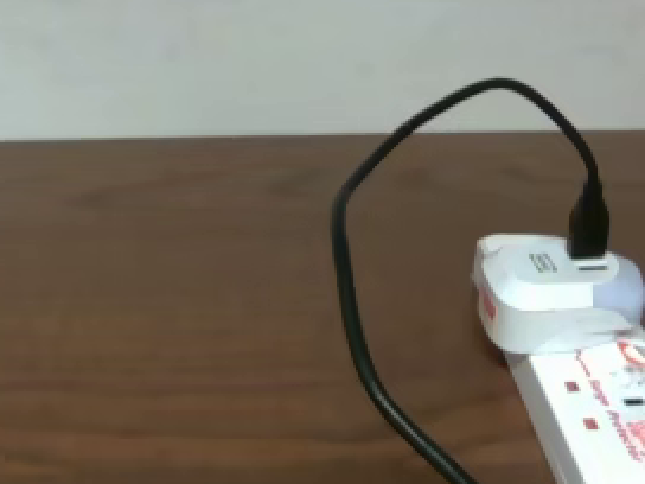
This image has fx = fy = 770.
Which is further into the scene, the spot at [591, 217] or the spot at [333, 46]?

the spot at [333, 46]

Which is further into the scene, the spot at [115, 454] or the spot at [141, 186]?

the spot at [141, 186]

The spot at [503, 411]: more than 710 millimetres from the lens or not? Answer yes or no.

no

